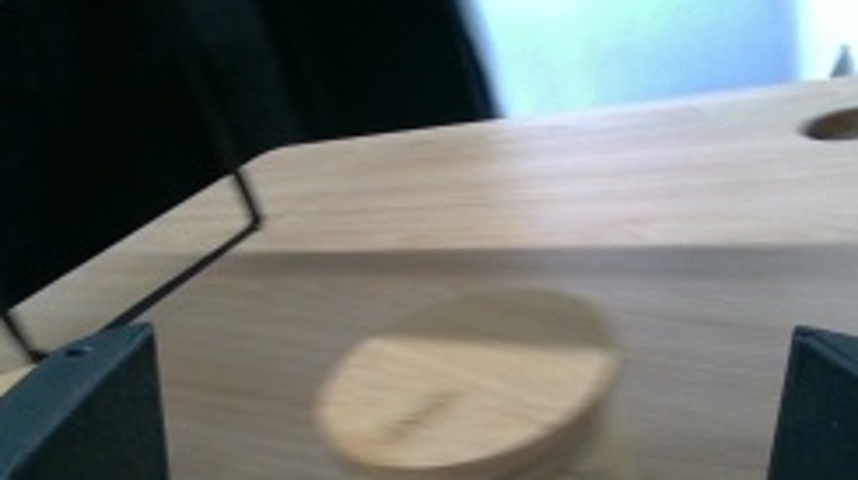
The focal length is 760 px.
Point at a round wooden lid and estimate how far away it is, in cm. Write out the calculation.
Pixel: (460, 390)
Edges: (338, 449), (607, 329)
Size in the image = sqrt((607 - 338)^2 + (449 - 329)^2) = 295 px
Real size ≈ 6.3 cm
Depth = focal length * real size / size in the image = 760 * 6.3 / 295 = 16.2 cm
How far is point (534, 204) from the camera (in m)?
0.452
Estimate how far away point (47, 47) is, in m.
1.339
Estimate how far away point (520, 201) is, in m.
0.464
